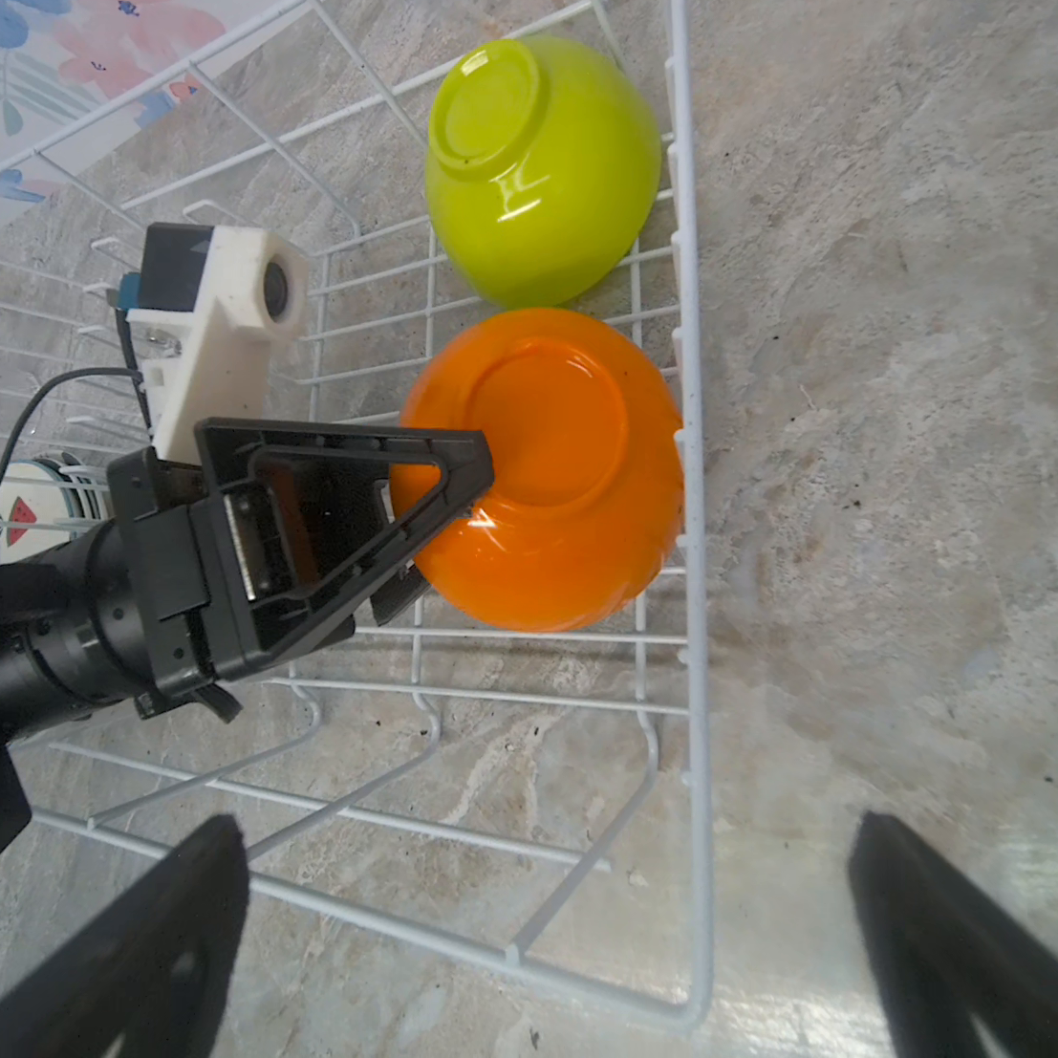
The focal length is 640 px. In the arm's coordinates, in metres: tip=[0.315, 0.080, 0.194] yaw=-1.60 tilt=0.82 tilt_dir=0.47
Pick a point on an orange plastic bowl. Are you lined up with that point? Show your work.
Orange plastic bowl: pixel (564, 542)
Going straight down, the gripper lands at: (757, 723)
Error right in the picture ≈ -0.039 m
Error up in the picture ≈ 0.057 m
Picture right, in the arm's axes = (cos(yaw), sin(yaw)) = (cos(-1.60), sin(-1.60)) = (-0.029, -1.000)
Picture up, in the arm's axes = (-sin(yaw), cos(yaw)) = (1.000, -0.029)
Move = error right · picture right + error up · picture up = -0.039 · (-0.029, -1.000) + 0.057 · (1.000, -0.029) = (0.058, 0.037) m
New position = tip + move = (0.315, 0.080) + (0.058, 0.037) = (0.373, 0.117) m
Length of the move = √(0.058² + 0.037²) = 0.069 m
Lined up (within 0.02 m)? 0.069 ≥ 0.02, so no
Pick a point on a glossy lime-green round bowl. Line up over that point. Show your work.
Glossy lime-green round bowl: pixel (545, 147)
Going straight down, the gripper lands at: (757, 723)
Error right in the picture ≈ -0.051 m
Error up in the picture ≈ 0.205 m
Picture right, in the arm's axes = (cos(yaw), sin(yaw)) = (cos(-1.60), sin(-1.60)) = (-0.029, -1.000)
Picture up, in the arm's axes = (-sin(yaw), cos(yaw)) = (1.000, -0.029)
Move = error right · picture right + error up · picture up = -0.051 · (-0.029, -1.000) + 0.205 · (1.000, -0.029) = (0.206, 0.045) m
New position = tip + move = (0.315, 0.080) + (0.206, 0.045) = (0.521, 0.125) m
Length of the move = √(0.206² + 0.045²) = 0.211 m
Already lined up (within 0.02 m)? 0.211 ≥ 0.02, so no
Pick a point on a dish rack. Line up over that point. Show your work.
Dish rack: pixel (366, 343)
Going straight down, the gripper lands at: (757, 723)
Error right in the picture ≈ -0.211 m
Error up in the picture ≈ 0.194 m
Picture right, in the arm's axes = (cos(yaw), sin(yaw)) = (cos(-1.60), sin(-1.60)) = (-0.029, -1.000)
Picture up, in the arm's axes = (-sin(yaw), cos(yaw)) = (1.000, -0.029)
Move = error right · picture right + error up · picture up = -0.211 · (-0.029, -1.000) + 0.194 · (1.000, -0.029) = (0.200, 0.205) m
New position = tip + move = (0.315, 0.080) + (0.200, 0.205) = (0.515, 0.285) m
Length of the move = √(0.200² + 0.205²) = 0.286 m
Already lined up (within 0.02 m)? 0.286 ≥ 0.02, so no
